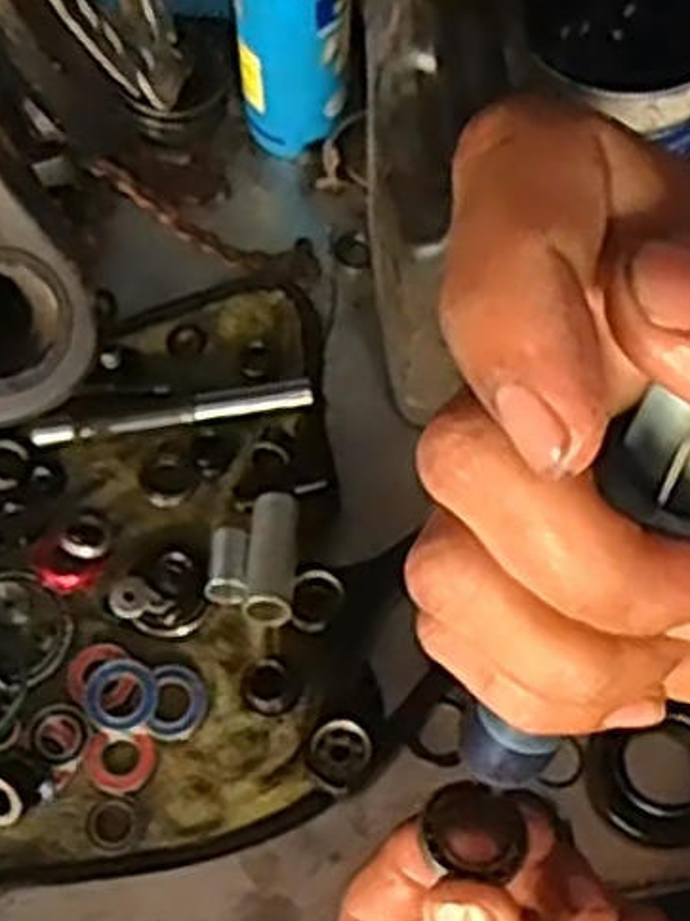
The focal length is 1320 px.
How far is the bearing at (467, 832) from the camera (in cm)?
28.0
